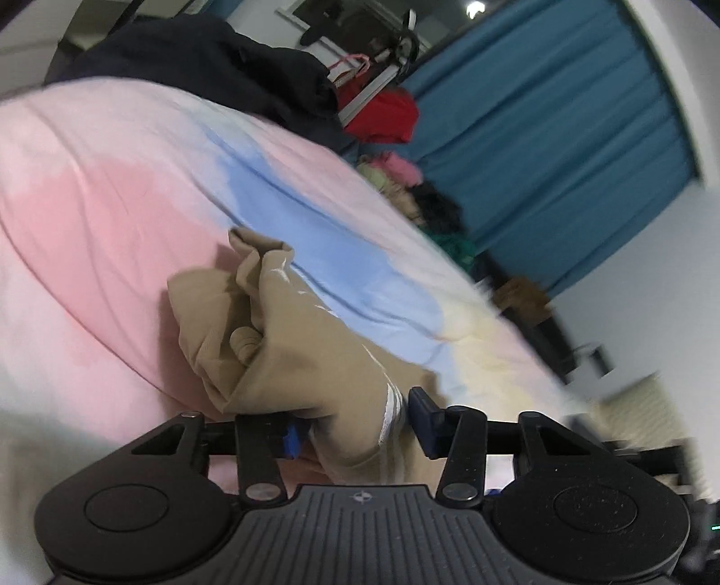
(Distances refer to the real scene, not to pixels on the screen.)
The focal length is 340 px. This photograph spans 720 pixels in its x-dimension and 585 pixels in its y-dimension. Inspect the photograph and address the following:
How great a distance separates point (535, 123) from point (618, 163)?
683 millimetres

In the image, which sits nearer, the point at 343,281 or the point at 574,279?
the point at 343,281

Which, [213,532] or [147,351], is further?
[147,351]

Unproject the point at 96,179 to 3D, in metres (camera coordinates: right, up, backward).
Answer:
(-0.199, 0.101, -0.179)

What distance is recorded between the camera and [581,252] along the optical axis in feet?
6.361

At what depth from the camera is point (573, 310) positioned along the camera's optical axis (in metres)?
1.915

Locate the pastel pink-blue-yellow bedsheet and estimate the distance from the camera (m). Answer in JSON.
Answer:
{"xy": [99, 198], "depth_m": 0.177}

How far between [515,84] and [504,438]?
1830 millimetres

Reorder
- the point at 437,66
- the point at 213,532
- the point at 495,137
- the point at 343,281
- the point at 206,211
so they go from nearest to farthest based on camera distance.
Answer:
the point at 213,532
the point at 206,211
the point at 343,281
the point at 437,66
the point at 495,137

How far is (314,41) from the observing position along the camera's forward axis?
4.042 ft

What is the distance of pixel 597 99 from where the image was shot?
1.242 meters

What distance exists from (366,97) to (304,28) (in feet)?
2.503

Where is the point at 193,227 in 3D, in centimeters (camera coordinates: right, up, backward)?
(-13.7, 7.0, -24.4)

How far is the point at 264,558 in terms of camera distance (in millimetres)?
43

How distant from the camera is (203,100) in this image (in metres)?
0.362

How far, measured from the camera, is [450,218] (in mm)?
1498

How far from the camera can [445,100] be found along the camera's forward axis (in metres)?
1.349

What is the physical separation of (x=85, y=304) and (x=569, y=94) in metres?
2.060
